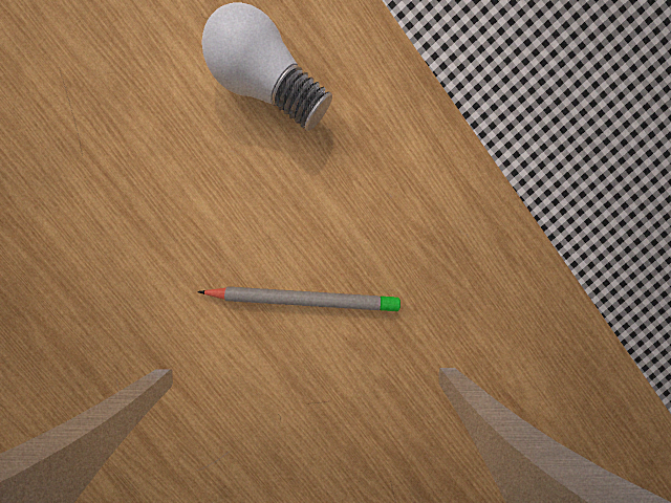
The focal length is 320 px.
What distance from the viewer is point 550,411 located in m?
0.229

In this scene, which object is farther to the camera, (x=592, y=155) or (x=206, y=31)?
(x=592, y=155)

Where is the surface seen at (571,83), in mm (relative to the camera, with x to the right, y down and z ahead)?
(154, -110, 210)

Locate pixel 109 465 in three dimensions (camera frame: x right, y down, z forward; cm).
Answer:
(-16.1, 15.3, 22.9)

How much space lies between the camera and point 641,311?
0.735ft

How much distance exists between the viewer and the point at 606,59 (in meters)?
0.209

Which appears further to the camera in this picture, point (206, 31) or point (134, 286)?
point (134, 286)

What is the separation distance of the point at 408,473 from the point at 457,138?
0.237 m

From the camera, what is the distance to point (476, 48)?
0.681ft

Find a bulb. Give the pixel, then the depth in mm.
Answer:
(260, 63), 170 mm

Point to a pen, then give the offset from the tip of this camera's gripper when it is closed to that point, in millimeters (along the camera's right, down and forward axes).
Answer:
[305, 298], offset (-8, -17, 88)

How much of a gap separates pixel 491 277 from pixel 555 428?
120 millimetres

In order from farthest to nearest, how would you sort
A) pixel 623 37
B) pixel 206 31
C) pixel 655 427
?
pixel 655 427
pixel 623 37
pixel 206 31

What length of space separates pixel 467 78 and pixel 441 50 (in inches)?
0.94

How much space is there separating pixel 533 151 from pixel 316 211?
0.150 meters

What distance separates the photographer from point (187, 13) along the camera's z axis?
0.668 feet

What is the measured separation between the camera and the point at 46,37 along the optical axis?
0.204 meters

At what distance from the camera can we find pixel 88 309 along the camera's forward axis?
21.9cm

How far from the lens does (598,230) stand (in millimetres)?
219
